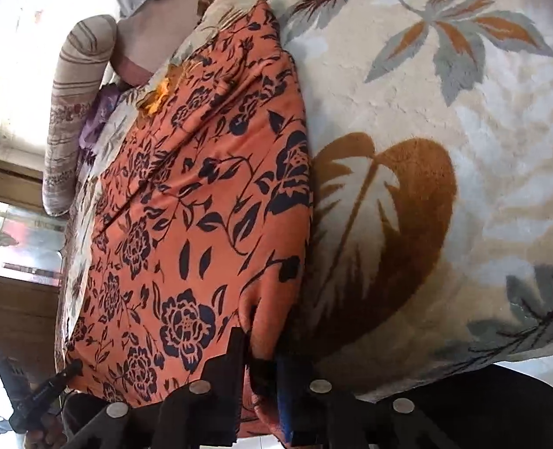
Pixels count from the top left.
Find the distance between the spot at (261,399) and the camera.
10.4cm

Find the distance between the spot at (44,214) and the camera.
101.2cm

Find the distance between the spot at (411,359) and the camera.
10.8cm

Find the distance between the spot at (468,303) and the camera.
9.5cm

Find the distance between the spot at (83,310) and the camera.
38.6cm

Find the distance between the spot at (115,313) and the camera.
29.3cm

